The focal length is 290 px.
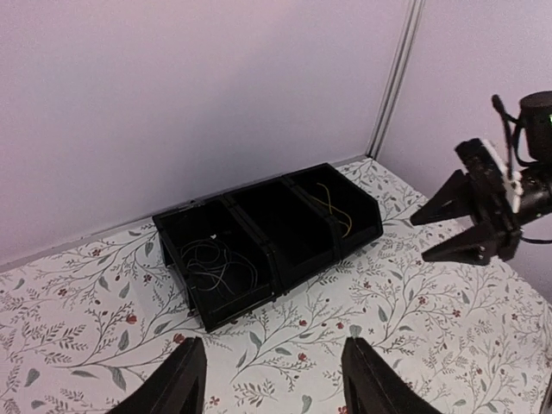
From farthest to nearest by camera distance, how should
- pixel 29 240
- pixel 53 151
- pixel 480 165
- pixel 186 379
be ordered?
pixel 29 240
pixel 53 151
pixel 480 165
pixel 186 379

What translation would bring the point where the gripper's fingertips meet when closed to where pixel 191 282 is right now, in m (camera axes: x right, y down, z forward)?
(-0.098, 0.043, 0.241)

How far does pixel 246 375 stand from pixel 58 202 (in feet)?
1.303

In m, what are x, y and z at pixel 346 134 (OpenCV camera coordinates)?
(0.196, -0.183, 0.758)

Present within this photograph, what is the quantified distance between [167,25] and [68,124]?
203 mm

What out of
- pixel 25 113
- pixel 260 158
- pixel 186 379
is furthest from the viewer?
pixel 260 158

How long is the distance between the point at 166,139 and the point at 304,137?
0.325 m

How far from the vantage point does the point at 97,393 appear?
262mm

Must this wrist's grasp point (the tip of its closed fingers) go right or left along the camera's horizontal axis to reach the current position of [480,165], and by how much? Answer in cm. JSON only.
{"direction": "right", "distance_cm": 16.0}

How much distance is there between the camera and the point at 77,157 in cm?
38.4

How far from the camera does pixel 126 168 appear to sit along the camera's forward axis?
1.481 feet

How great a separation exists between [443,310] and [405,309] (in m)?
0.081

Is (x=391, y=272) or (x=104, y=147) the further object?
(x=391, y=272)

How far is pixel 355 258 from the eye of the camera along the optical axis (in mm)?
507

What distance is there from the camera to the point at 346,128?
29.09 inches

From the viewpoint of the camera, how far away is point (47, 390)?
0.242 metres

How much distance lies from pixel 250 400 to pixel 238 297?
13.5cm

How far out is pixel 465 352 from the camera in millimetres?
366

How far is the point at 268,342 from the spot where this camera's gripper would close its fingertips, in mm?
303

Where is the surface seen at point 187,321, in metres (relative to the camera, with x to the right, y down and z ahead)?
(-0.118, 0.162, 0.371)

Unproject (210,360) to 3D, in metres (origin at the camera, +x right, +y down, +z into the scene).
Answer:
(-0.080, 0.199, 0.332)

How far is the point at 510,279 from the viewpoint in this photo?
50.0 cm

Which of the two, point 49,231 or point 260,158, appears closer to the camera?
point 49,231

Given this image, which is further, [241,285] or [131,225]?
[131,225]

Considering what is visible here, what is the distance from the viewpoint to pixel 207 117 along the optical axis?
1.605 feet

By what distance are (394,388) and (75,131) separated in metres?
0.467

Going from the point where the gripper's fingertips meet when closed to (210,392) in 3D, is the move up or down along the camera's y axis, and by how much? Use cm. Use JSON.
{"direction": "down", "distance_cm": 17.7}
